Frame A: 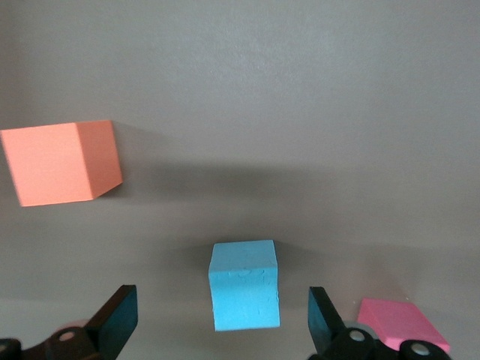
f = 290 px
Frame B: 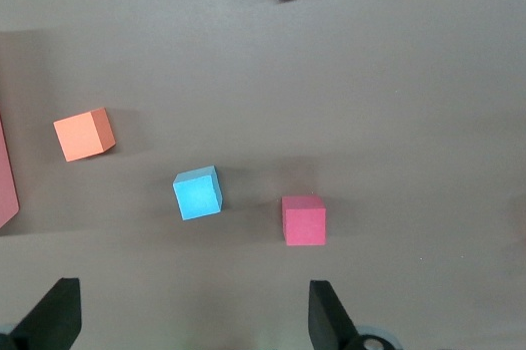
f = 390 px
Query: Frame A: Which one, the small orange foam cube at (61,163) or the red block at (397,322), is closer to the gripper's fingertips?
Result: small orange foam cube
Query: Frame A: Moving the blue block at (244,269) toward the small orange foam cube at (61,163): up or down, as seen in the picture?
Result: up
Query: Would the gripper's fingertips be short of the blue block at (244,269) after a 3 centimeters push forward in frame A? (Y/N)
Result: Y
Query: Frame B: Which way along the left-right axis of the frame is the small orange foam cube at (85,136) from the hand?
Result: left
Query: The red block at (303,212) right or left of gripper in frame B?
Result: right
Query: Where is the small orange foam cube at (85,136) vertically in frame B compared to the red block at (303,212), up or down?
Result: up
